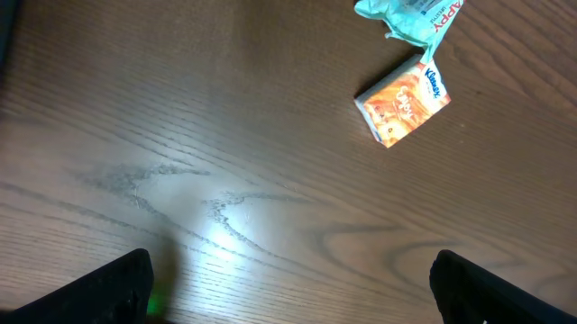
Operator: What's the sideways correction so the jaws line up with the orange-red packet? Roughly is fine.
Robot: Looks like 95 mm right.
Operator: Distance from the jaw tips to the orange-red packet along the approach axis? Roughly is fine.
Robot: 184 mm.
